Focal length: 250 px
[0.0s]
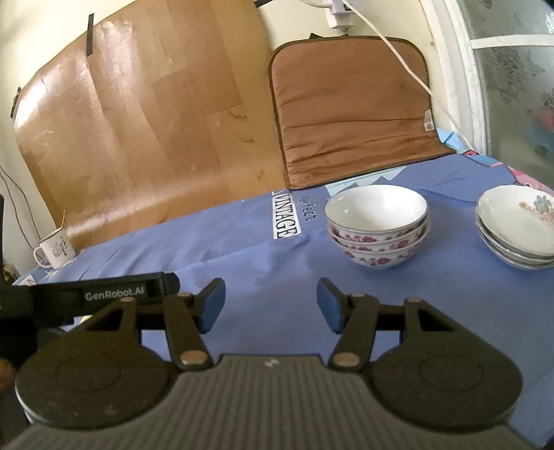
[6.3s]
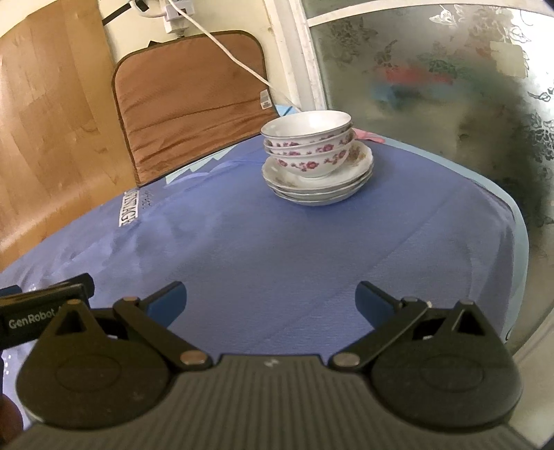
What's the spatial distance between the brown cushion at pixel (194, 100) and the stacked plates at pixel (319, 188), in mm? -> 447 mm.
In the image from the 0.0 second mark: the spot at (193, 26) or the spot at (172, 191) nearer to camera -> The spot at (193, 26).
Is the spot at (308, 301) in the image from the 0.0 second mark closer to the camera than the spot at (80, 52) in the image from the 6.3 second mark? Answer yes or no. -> Yes.
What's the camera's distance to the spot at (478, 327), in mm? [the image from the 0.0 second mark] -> 120 mm.
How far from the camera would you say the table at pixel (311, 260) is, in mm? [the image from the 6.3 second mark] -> 192 mm.
